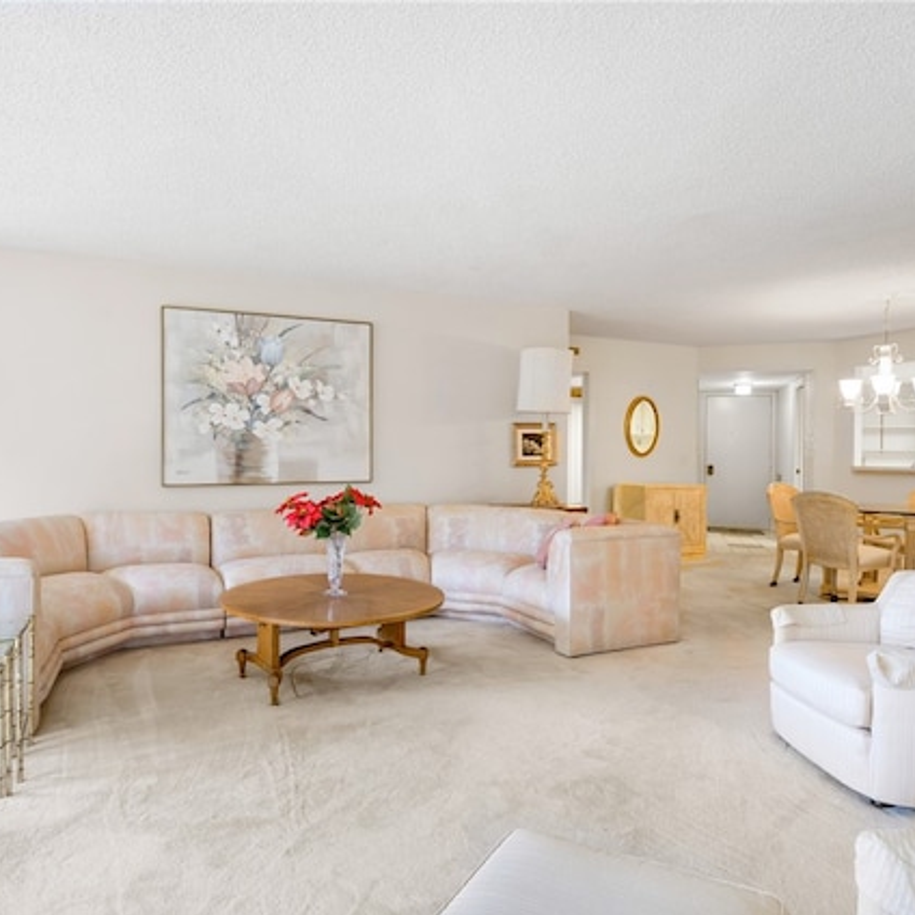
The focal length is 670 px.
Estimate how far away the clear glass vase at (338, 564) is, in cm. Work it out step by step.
Endpoints: (339, 532), (332, 596)
Physical span ≈ 33.2 cm
Span in the image = √((339 − 332)² + (596 − 532)²) = 64 px
Distance = focal length × physical span ÷ span in the image = 670 × 33.2 ÷ 64 = 347.6 cm
